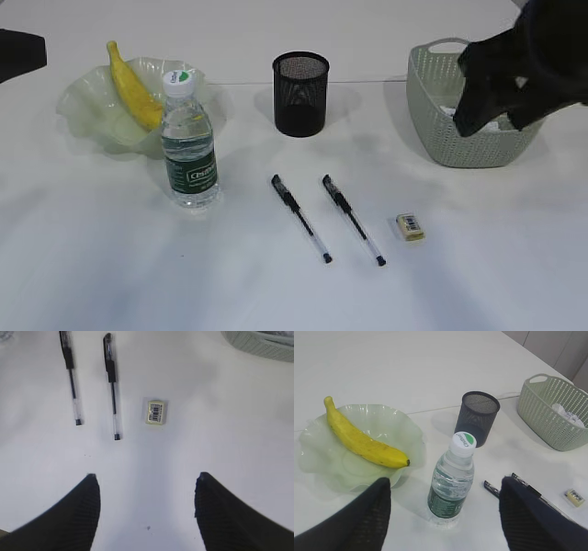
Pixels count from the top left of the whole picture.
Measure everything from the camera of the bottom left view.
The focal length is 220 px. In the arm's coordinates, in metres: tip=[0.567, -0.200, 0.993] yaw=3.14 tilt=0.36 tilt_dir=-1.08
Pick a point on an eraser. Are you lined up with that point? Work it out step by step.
Eraser: at (155, 412)
Going straight down, the gripper lands at: (167, 435)
Error right in the picture: about -0.015 m
Error up in the picture: about 0.032 m
Picture right, in the arm's axes = (cos(yaw), sin(yaw)) = (cos(3.14), sin(3.14)) = (-1.000, 0.002)
Picture up, in the arm's axes = (-sin(yaw), cos(yaw)) = (-0.002, -1.000)
Move = error right * picture right + error up * picture up = -0.015 * (-1.000, 0.002) + 0.032 * (-0.002, -1.000) = (0.015, -0.032) m
New position = tip + move = (0.567, -0.200) + (0.015, -0.032) = (0.582, -0.232) m
Length of the move = sqrt(0.015^2 + (-0.032)^2) = 0.035 m
Lined up (within 0.02 m)? 0.035 >= 0.02, so no
